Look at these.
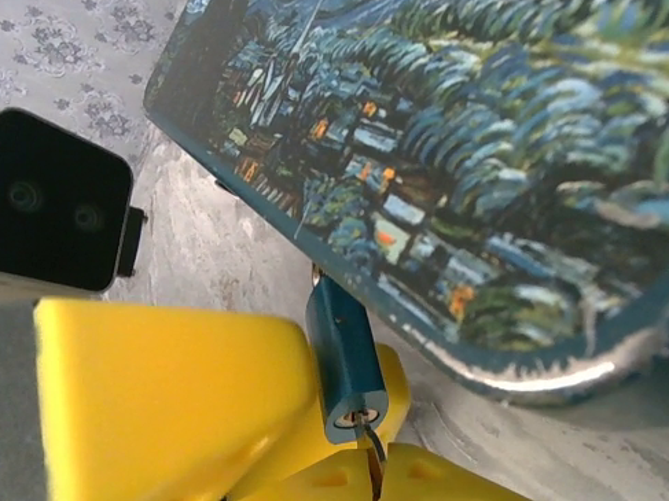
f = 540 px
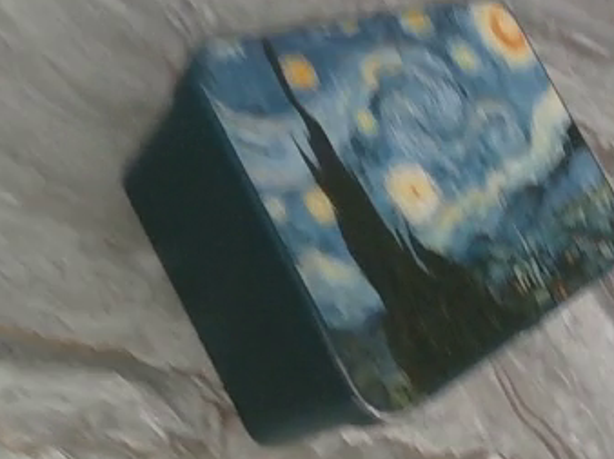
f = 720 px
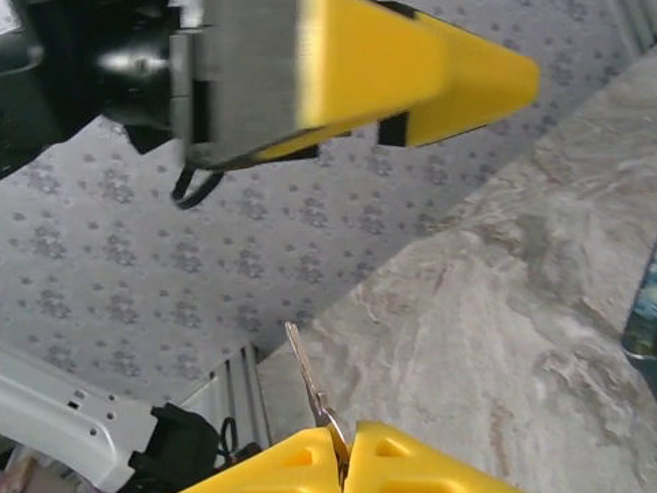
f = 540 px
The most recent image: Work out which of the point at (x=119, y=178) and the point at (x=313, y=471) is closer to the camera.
The point at (x=313, y=471)
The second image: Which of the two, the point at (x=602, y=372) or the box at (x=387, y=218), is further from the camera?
The point at (x=602, y=372)
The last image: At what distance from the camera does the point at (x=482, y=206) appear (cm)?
About 68.0 centimetres
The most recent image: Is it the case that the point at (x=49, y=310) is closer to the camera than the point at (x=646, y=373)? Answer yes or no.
No
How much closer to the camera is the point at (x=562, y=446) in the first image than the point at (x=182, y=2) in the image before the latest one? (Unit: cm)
20.1 centimetres
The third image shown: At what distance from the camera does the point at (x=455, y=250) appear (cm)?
About 64.7 centimetres
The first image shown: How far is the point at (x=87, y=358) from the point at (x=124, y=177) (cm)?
About 10.3 centimetres
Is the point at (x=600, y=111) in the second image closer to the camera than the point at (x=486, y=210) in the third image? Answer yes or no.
Yes
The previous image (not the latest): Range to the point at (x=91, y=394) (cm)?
About 23.7 centimetres
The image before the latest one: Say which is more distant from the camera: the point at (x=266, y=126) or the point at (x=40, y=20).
The point at (x=40, y=20)
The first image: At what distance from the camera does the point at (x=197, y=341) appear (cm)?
About 8.2 centimetres
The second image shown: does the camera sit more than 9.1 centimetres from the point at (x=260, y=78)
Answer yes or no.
Yes
